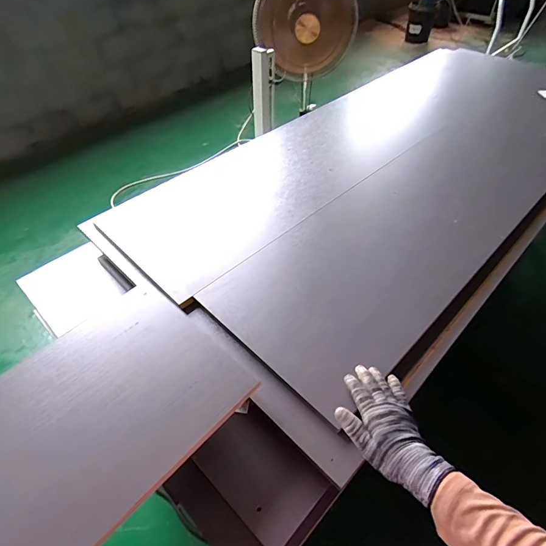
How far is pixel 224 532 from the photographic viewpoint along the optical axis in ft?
1.74

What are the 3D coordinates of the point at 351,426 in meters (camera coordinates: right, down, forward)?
(0.110, 0.212, 0.515)

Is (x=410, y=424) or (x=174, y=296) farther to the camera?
(x=174, y=296)

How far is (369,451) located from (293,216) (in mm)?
542

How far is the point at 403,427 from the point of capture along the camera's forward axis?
0.50 meters

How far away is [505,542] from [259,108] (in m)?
1.43

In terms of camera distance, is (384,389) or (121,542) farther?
(121,542)

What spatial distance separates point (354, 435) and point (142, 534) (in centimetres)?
103.1

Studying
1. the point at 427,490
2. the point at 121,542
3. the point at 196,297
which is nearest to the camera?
the point at 427,490

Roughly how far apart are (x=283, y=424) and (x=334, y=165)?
72.0 centimetres

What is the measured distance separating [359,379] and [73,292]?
673 millimetres

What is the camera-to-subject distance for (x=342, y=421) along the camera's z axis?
51.8 cm

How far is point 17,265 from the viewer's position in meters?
1.97

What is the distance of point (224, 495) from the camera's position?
1.822ft

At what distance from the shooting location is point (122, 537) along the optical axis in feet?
3.77

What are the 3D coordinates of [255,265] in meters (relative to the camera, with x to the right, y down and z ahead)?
(-0.036, -0.016, 0.788)

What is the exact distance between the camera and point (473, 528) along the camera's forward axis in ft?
1.34

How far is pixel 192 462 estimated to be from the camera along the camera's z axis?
579mm

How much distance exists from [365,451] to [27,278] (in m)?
0.83

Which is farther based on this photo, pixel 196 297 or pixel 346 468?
pixel 196 297

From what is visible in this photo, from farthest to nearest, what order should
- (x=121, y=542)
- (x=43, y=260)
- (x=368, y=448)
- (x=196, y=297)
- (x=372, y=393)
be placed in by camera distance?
1. (x=43, y=260)
2. (x=121, y=542)
3. (x=196, y=297)
4. (x=372, y=393)
5. (x=368, y=448)

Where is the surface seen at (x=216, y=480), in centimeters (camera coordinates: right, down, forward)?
(-8.6, 31.7, 56.6)

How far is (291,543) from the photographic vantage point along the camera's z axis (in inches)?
20.37
